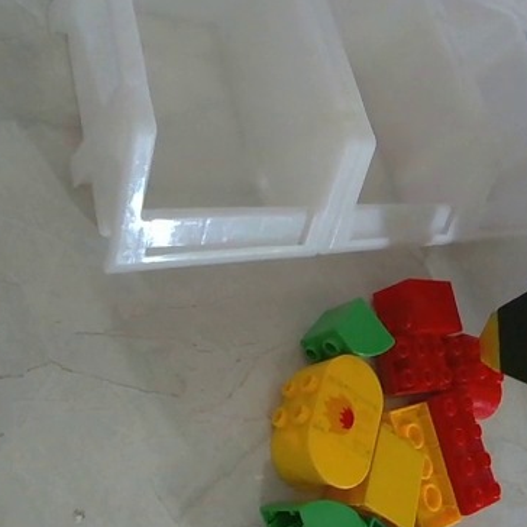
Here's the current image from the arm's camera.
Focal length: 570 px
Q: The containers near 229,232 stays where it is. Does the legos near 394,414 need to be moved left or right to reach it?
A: left
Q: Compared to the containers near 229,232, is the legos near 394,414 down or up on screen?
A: down
